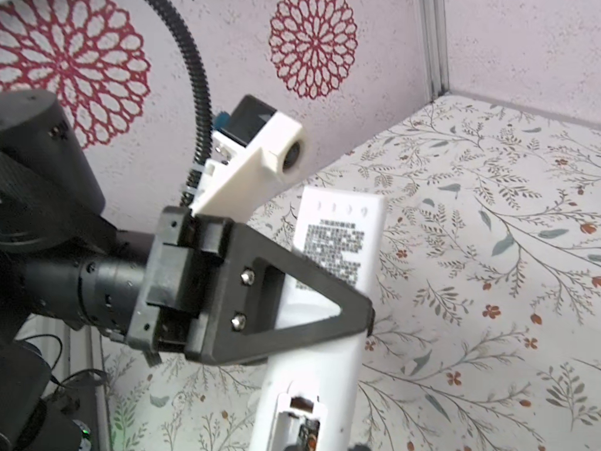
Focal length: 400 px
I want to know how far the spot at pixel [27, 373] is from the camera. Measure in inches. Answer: 13.9 in
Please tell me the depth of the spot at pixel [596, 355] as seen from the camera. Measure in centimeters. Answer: 30.8 cm
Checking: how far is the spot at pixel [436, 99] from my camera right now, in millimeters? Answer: 819 mm
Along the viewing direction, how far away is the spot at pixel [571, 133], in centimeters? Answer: 53.8 cm
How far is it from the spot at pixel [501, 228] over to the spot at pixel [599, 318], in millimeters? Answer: 144 mm
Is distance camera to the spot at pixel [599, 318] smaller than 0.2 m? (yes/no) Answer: no
